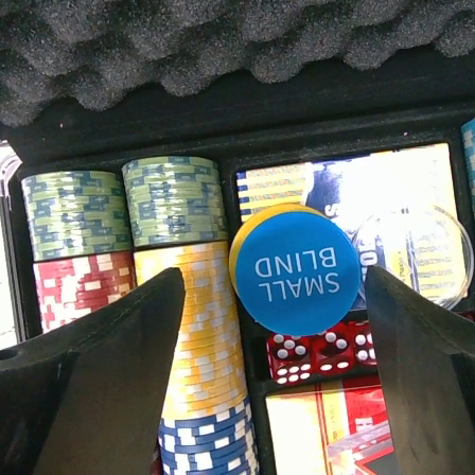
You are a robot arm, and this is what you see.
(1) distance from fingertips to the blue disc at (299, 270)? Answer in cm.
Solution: 1.1
